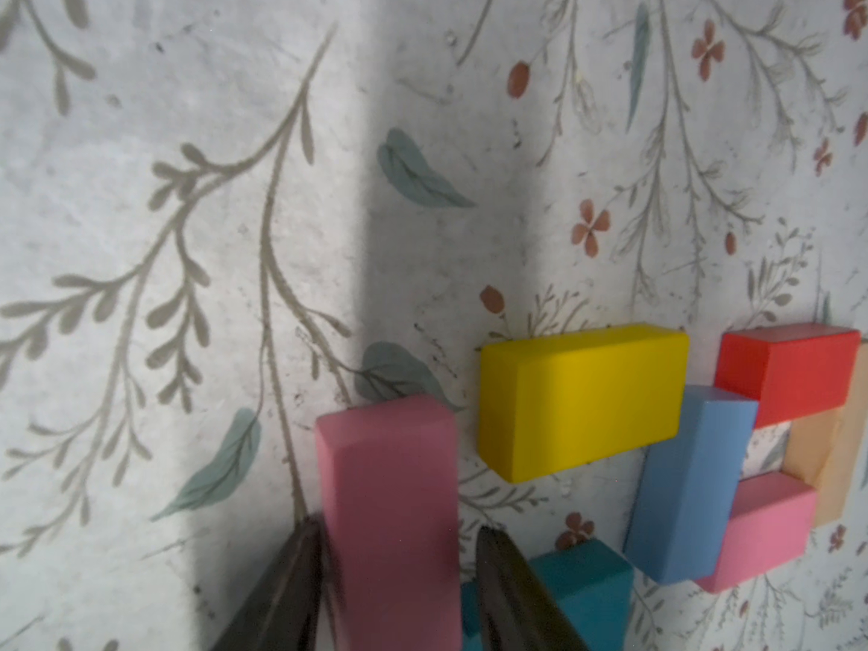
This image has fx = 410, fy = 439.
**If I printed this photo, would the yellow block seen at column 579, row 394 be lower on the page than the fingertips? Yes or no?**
No.

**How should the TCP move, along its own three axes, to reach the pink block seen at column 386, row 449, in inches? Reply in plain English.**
The gripper-frame move from the fingertips to the pink block seen at column 386, row 449 is 0.2 inches left, 1.2 inches up and 0.0 inches forward.

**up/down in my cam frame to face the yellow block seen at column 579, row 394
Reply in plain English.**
In the gripper's camera frame, the direction toward the yellow block seen at column 579, row 394 is up.

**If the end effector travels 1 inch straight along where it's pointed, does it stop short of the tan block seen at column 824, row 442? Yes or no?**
Yes

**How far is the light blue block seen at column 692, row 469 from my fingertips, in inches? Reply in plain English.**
From the fingertips, the distance to the light blue block seen at column 692, row 469 comes to 3.8 inches.

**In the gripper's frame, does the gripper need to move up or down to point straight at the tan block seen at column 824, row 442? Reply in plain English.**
In the tool frame, the vertical direction toward the tan block seen at column 824, row 442 is down.

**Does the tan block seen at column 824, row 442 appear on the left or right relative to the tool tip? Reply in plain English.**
Relative to the gripper, the tan block seen at column 824, row 442 is on the right.

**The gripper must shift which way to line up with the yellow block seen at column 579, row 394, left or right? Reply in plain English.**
Relative to my fingers, the yellow block seen at column 579, row 394 is on my right.

